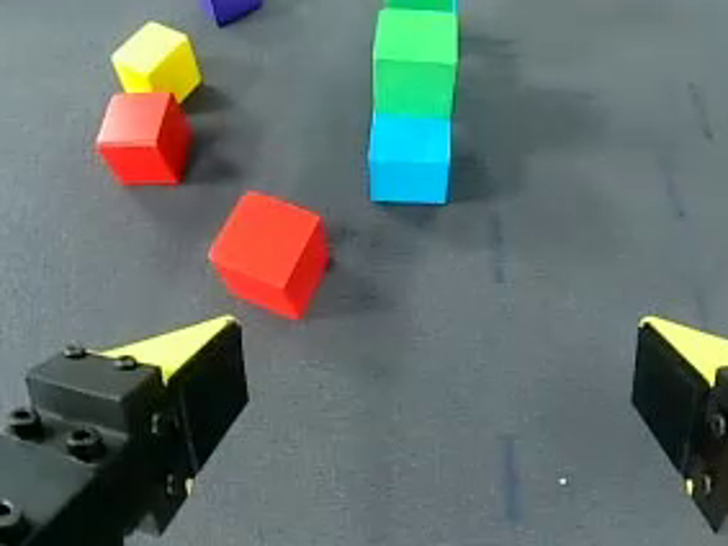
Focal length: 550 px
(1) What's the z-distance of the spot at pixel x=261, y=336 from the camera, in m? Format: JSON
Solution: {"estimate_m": 0.198}
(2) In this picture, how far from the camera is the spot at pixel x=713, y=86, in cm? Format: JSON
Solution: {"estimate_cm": 23.8}
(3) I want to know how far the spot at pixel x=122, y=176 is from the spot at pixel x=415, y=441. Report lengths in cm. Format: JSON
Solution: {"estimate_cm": 16.5}
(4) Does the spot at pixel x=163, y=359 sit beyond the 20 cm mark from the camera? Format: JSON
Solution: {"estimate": false}
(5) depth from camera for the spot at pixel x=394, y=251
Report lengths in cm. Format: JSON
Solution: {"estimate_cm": 21.0}
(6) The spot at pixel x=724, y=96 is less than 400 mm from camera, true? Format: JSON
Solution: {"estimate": true}
